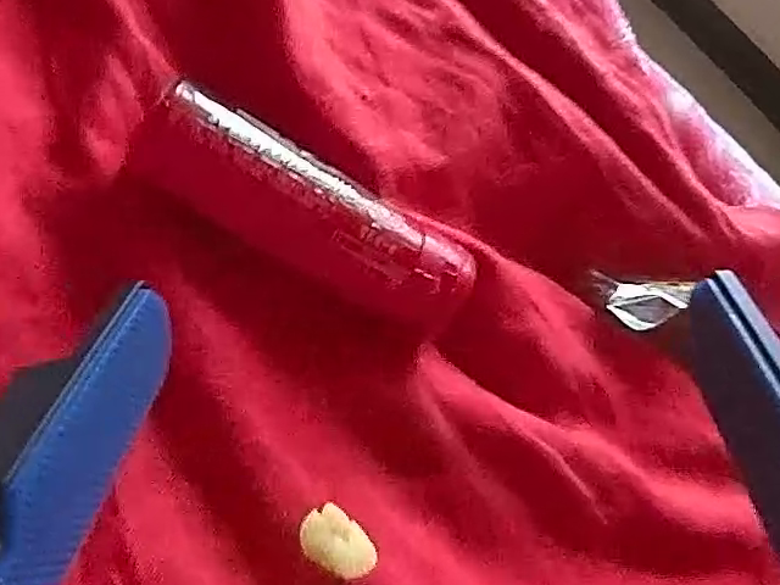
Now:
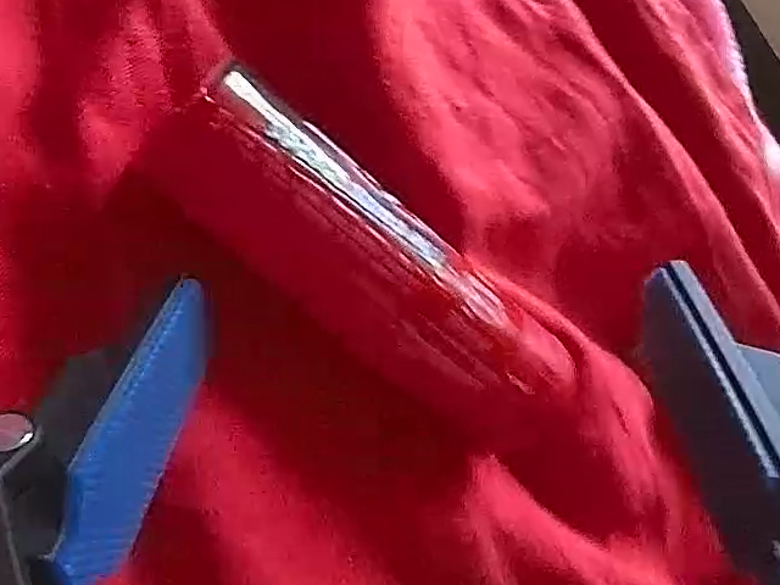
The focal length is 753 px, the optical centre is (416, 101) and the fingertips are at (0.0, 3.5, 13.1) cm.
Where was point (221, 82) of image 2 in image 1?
[173, 91]
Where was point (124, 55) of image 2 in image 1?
[110, 94]
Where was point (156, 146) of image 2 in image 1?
[138, 145]
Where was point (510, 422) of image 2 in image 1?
[429, 310]
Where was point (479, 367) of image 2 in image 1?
[393, 266]
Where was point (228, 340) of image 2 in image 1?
[207, 265]
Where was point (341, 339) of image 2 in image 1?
[291, 261]
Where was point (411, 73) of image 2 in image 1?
[321, 76]
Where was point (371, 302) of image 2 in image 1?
[309, 234]
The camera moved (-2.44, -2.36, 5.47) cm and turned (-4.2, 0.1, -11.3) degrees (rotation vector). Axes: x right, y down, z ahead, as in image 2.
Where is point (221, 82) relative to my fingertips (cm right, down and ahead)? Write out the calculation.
Match in image 1: (173, 91)
Lens distortion: small
With the camera's turn undone = (173, 91) rotated by (4.2, -0.1, 11.3) degrees = (182, -12)
Shift in y = -12 - 82 = -94 px
Pixels from centre = -12 - 101 = -113 px
Depth = (focal length * move down - pixels from centre * move ahead) / shift = (753 * (-2.36) - (-113) * 5.47) / (-94) = (-1777.08 - (-618.11)) / (-94) = -1158.97 / (-94) = 12.3 cm
Right of the camera = (x - centre x) * depth / focal length = (221 - 416) * 12.3 / 753 = -3.2 cm
Down from the camera = (y - centre y) * depth / focal length = (82 - 101) * 12.3 / 753 = -0.3 cm
Offset = (right, down, depth) - fingertips = (-3.2, -0.3, 12.3) - (0.0, 3.5, 13.1) = (-3.2, -3.8, -0.8) cm
Between the fingers? no
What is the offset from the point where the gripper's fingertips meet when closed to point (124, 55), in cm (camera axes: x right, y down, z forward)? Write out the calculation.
Match in image 1: (110, 94)
Lens distortion: significant, but it mostly cancels in the depth
With the camera's turn undone = (110, 94) rotated by (4.2, -0.1, 11.3) degrees = (119, -22)
Shift in y = -22 - 55 = -77 px
Pixels from centre = -22 - 101 = -123 px
Depth = (focal length * move down - pixels from centre * move ahead) / shift = (753 * (-2.36) - (-123) * 5.47) / (-77) = (-1777.08 - (-672.81)) / (-77) = -1104.27 / (-77) = 14.3 cm
Right of the camera ≈ -5.9 cm
Down from the camera ≈ -0.9 cm
Offset = (right, down, depth) - fingertips = (-5.9, -0.9, 14.3) - (0.0, 3.5, 13.1) = (-5.9, -4.4, 1.2) cm
Between the fingers? no
